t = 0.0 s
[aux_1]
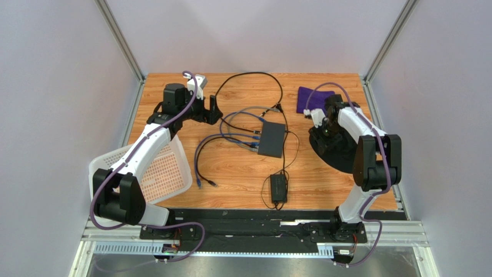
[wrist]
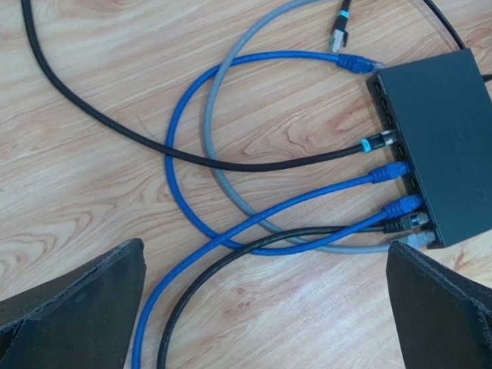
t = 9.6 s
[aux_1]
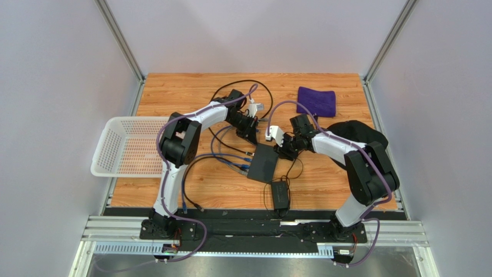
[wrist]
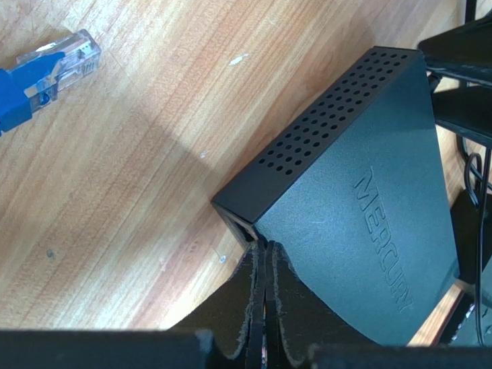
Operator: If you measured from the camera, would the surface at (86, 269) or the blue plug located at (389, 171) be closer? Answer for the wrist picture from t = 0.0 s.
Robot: the surface at (86, 269)
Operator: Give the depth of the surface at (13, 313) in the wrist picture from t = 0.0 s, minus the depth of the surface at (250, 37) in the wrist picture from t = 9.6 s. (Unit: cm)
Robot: -6.5 cm
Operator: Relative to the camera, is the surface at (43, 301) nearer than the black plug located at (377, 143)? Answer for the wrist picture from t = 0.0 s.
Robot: yes
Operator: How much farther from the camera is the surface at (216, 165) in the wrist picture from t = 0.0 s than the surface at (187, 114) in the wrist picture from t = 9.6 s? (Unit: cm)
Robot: 19.7 cm
